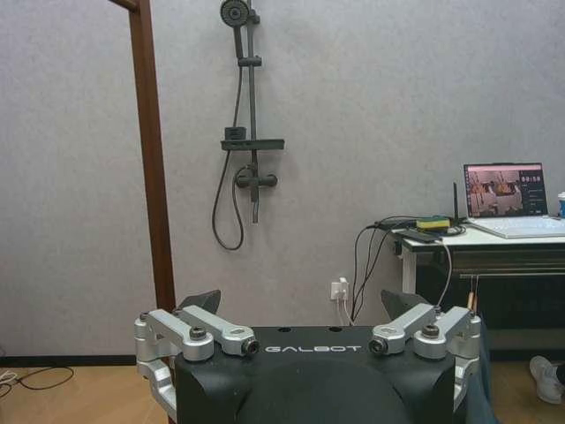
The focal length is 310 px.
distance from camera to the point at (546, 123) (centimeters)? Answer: 128.8 centimeters
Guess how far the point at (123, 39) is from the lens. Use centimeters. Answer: 128.9 centimeters
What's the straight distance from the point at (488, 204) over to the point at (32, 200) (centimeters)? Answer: 192.9 centimeters
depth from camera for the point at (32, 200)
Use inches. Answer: 54.5 inches
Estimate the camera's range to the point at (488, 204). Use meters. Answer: 1.174 meters
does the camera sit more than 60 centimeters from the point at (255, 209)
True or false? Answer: true
